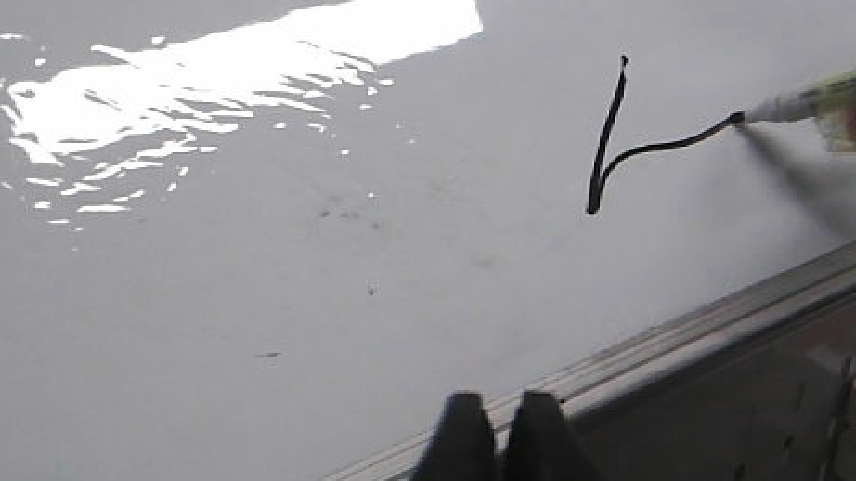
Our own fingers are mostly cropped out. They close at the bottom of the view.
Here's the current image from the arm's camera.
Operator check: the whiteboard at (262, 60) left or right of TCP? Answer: left
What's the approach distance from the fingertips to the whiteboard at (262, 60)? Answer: Roughly 24.3cm ahead of the tips.
